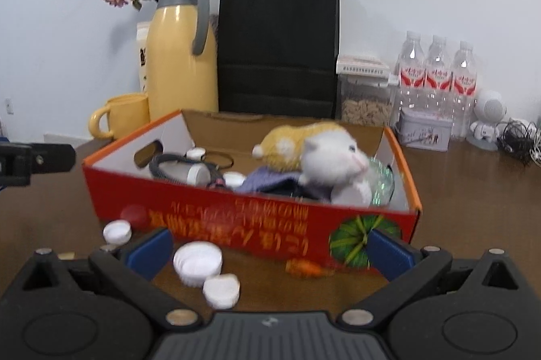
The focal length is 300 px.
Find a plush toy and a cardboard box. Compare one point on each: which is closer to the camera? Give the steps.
Plush toy: pixel (280, 147), depth: about 32.8 cm
Cardboard box: pixel (262, 225), depth: about 24.2 cm
Depths: 24.2 < 32.8
Answer: cardboard box
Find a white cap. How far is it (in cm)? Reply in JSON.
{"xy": [117, 233], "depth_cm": 26.9}
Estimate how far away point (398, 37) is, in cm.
58.9
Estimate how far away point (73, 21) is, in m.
0.819
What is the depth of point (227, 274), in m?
0.241
